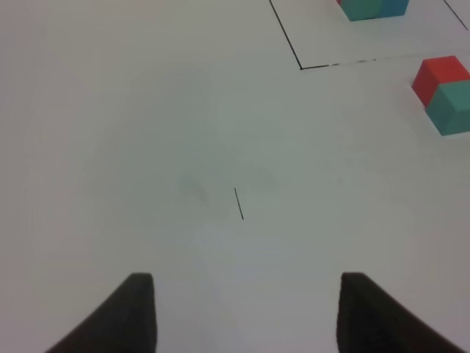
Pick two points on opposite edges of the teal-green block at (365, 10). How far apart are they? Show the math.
True size ≈ 4.6 cm
Edges: (344, 10), (380, 10)
Size in pixels = 380 − 344 = 36 px
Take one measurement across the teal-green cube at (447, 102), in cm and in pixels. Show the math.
True size ≈ 5.3 cm
Edges: (447, 83), (447, 134)
Size in pixels = 134 − 83 = 51 px
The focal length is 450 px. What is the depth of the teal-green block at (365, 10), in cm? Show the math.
Depth = focal length × true size ÷ size in pixels = 450 × 4.6 ÷ 36 = 57.5 cm
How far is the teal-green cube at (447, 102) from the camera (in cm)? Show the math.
Depth = focal length × true size ÷ size in pixels = 450 × 5.3 ÷ 51 = 46.8 cm
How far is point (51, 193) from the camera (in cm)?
42.4
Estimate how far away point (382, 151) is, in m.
0.458
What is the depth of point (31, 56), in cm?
54.3
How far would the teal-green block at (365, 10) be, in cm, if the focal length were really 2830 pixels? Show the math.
Depth = focal length × true size ÷ size in pixels = 2830 × 4.6 ÷ 36 = 361.6 cm
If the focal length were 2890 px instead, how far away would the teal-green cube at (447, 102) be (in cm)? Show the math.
Depth = focal length × true size ÷ size in pixels = 2890 × 5.3 ÷ 51 = 300.3 cm
